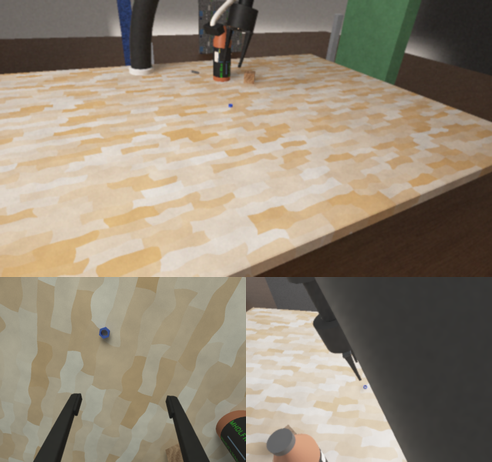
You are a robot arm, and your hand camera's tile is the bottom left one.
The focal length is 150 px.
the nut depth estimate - 20.4 centimeters
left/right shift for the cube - right: 8.8 centimeters
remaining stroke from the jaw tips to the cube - 4.7 centimeters
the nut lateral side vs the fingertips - left
